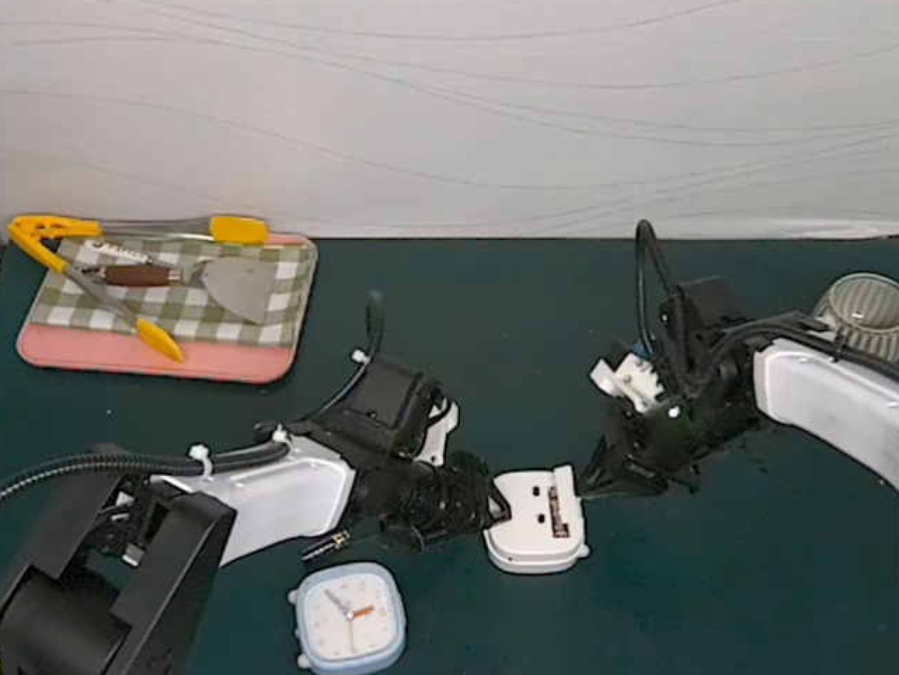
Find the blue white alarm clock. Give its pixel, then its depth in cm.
(349, 622), 89.5 cm
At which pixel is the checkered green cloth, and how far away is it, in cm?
(289, 320), 114.4 cm
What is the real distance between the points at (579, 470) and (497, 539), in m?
0.100
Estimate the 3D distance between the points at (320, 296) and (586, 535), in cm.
43.0
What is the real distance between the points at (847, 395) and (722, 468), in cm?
20.0
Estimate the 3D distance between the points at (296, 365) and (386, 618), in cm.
32.2
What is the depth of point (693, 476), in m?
0.917
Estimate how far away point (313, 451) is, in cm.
71.8
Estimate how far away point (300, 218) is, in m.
1.264
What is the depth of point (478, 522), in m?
0.867
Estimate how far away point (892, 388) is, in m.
0.645
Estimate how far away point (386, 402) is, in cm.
80.3
